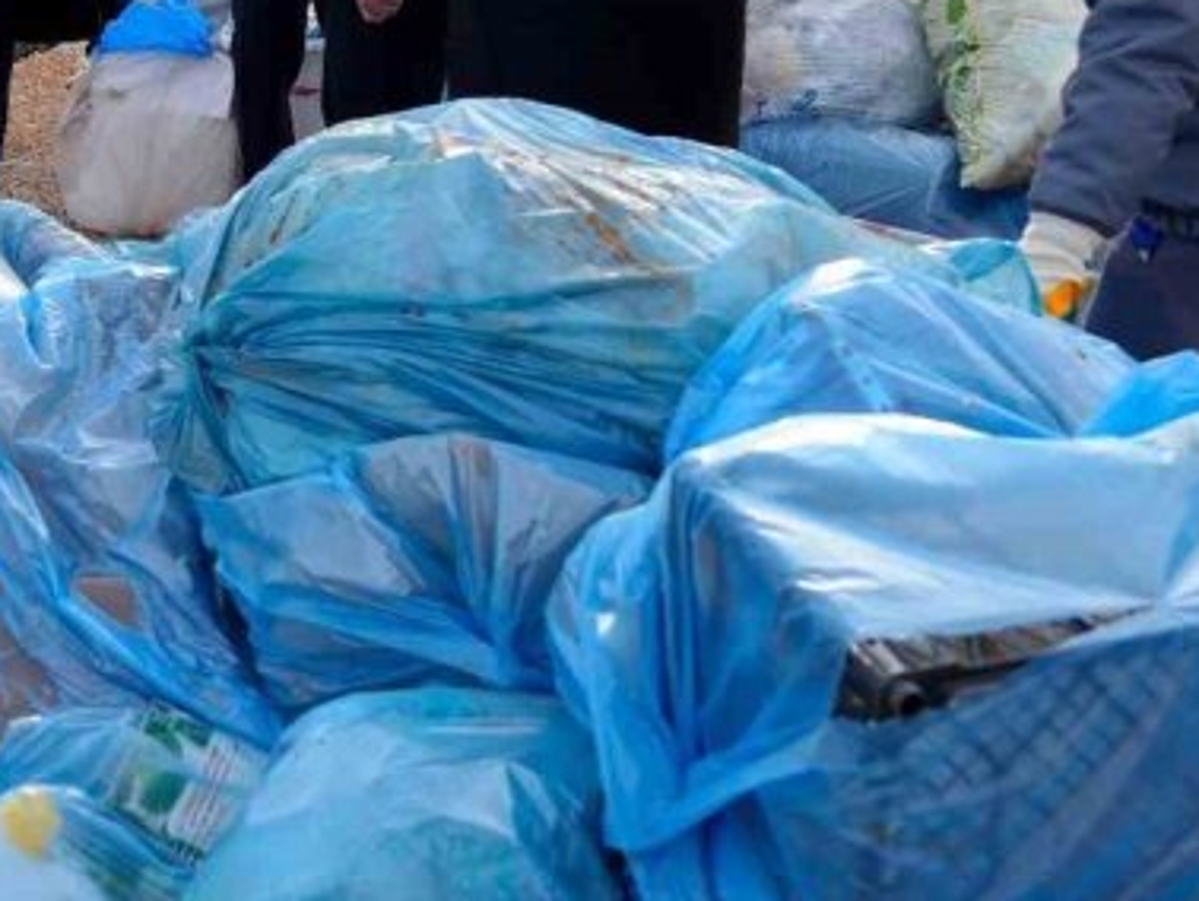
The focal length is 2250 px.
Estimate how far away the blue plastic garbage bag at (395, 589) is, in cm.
171.9
